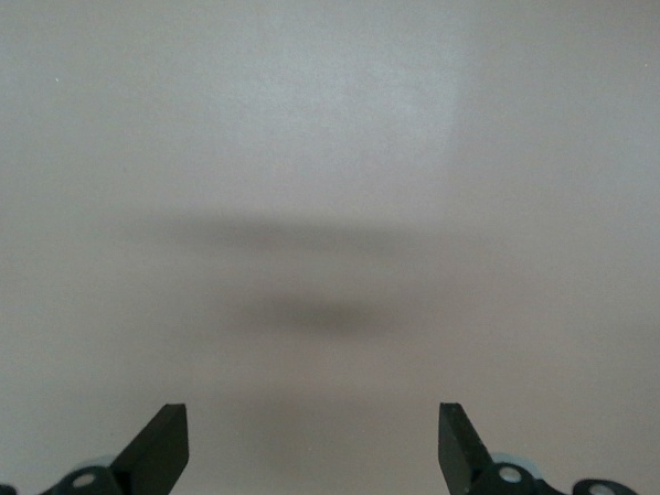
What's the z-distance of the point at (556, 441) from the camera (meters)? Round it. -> About 0.50 meters.
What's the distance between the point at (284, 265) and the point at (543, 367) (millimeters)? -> About 316 millimeters.
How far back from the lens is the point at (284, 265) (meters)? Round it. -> About 0.45 meters.
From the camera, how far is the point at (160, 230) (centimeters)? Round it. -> About 44 centimeters.
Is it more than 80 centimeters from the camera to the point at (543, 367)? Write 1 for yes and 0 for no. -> 0
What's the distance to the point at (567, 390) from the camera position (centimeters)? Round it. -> About 49 centimeters.
